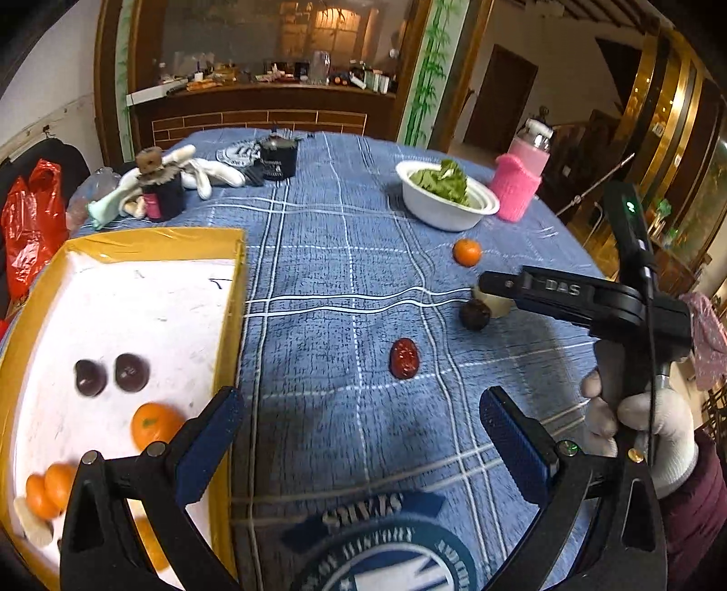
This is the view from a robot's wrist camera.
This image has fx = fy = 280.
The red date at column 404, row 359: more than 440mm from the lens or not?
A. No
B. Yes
A
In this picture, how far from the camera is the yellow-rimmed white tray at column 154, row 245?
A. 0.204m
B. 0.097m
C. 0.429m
A
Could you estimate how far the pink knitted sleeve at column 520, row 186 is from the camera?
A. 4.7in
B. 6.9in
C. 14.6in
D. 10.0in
C
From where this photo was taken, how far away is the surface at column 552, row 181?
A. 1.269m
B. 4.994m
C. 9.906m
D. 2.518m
D
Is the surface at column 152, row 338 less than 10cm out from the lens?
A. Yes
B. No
B
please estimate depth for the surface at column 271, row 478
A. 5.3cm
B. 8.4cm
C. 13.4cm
C
